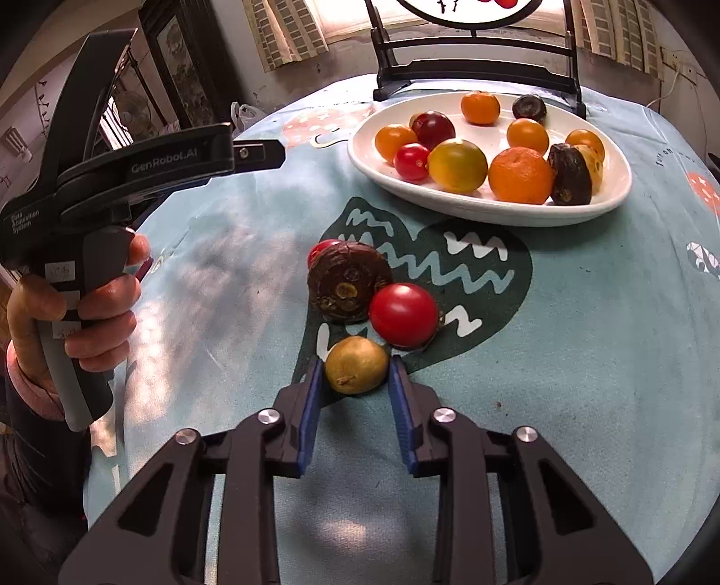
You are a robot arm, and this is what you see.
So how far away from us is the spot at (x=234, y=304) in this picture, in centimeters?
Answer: 18.4 centimeters
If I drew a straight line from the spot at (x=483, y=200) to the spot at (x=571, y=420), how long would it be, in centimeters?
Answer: 11.5 centimeters
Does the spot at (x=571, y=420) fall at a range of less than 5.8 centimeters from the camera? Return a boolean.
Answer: False
